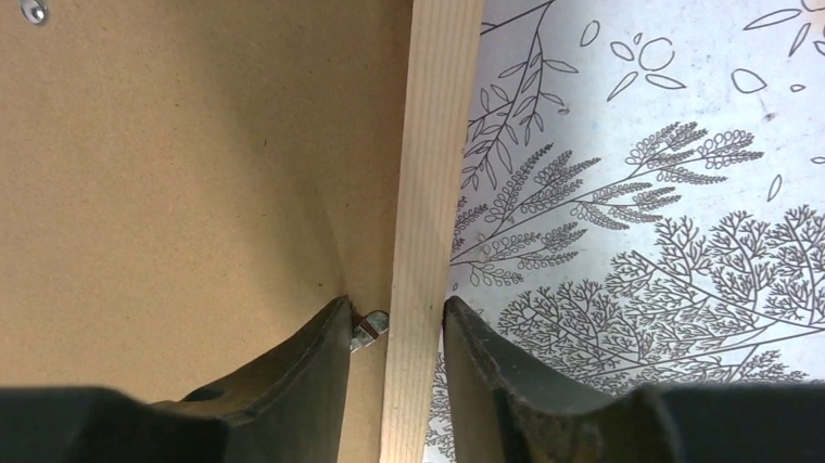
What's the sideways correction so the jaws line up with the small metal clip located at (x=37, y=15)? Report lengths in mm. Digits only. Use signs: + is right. -95
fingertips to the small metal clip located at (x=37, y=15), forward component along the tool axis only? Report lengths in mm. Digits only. 44
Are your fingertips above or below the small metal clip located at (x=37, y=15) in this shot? below
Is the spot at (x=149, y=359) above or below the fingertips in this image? below
